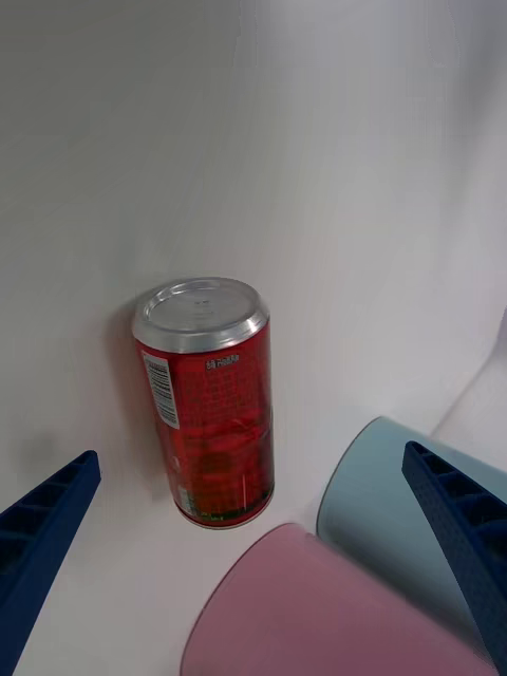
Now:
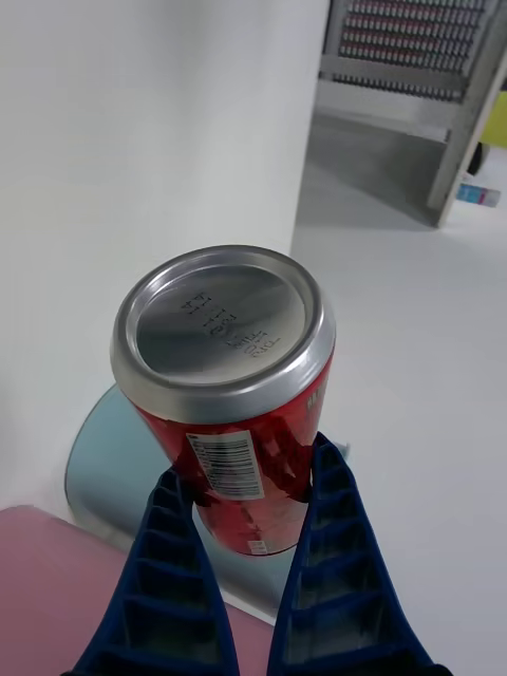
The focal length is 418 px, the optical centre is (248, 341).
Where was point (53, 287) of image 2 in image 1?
[353, 336]
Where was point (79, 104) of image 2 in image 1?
[399, 185]
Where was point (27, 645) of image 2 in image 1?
[335, 650]
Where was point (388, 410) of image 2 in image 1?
out of view
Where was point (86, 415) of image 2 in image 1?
[344, 451]
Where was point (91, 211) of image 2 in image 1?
[386, 272]
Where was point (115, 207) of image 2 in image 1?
[400, 267]
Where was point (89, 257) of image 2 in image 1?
[377, 310]
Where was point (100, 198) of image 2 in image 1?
[394, 260]
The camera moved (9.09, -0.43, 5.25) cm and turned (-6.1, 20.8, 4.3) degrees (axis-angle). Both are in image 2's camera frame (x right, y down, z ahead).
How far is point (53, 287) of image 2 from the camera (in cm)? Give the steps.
Same point in image 1: (353, 336)
Lens distortion: small
Corrected for the turn = (353, 336) rotated by (6.1, -20.8, -4.3) degrees = (197, 289)
Shift in x = 197 − 53 = 144 px
Pixels from centre = 197 − 248 = -51 px
Depth = (focal length × move right − pixels from centre × move ahead) / shift = (418 × 9.09 − (-51) × 5.25) / 144 = (3799.62 − (-267.75)) / 144 = 4067.37 / 144 = 28.2 cm
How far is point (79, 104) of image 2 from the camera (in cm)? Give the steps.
Same point in image 1: (399, 185)
Lens distortion: small
Corrected for the turn = (399, 185) rotated by (6.1, -20.8, -4.3) degrees = (231, 137)
Shift in x = 231 − 79 = 152 px
Pixels from centre = 231 − 248 = -17 px
Depth = (focal length × move right − pixels from centre × move ahead) / shift = (418 × 9.09 − (-17) × 5.25) / 152 = (3799.62 − (-89.25)) / 152 = 3888.87 / 152 = 25.6 cm
